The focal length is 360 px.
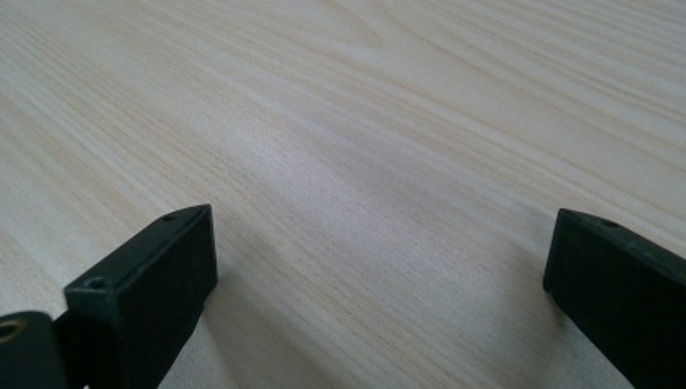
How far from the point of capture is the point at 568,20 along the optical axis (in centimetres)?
14.9

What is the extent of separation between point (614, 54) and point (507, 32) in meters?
0.04

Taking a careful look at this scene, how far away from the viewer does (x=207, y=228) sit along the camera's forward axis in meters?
0.08

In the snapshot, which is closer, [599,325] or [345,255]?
[599,325]

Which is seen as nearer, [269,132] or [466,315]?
[466,315]

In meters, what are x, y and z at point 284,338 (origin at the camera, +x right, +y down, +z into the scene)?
(-0.015, 0.037, 0.092)

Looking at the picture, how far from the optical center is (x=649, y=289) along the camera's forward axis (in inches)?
2.36

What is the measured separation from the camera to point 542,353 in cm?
9.0

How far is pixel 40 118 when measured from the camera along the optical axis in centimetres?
12.5

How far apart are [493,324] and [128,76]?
15.0 cm

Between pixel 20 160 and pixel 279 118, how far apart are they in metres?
0.09

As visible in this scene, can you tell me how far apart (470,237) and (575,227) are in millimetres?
32

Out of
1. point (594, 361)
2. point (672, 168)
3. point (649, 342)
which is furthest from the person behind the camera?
point (672, 168)

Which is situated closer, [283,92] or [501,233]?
[501,233]

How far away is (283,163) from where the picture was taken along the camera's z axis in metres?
0.12

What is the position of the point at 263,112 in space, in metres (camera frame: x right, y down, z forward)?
(-0.028, -0.029, 0.125)

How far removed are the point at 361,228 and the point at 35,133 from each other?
0.385ft

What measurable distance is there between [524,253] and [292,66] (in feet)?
0.34

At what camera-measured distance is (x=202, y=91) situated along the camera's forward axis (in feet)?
0.43

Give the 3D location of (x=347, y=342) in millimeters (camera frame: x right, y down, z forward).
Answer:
(1, 38, 91)

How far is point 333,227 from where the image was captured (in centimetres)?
10.6

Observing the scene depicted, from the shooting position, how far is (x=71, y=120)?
0.12m

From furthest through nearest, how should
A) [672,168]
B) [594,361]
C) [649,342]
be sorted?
1. [672,168]
2. [594,361]
3. [649,342]
